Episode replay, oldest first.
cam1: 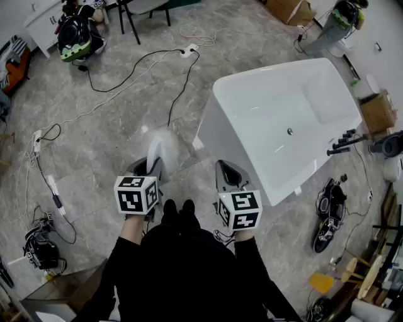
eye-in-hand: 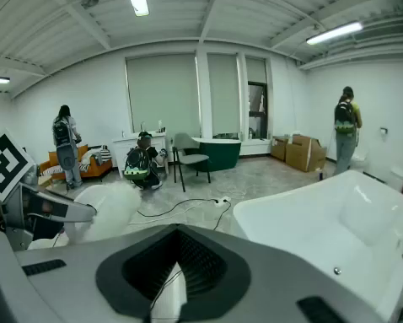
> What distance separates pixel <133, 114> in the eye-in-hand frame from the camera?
8.0 ft.
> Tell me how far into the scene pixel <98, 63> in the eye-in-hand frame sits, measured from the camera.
6.0 ft.
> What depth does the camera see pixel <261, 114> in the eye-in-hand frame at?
10.7 ft.
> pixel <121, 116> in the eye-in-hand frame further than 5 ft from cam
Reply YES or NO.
YES.
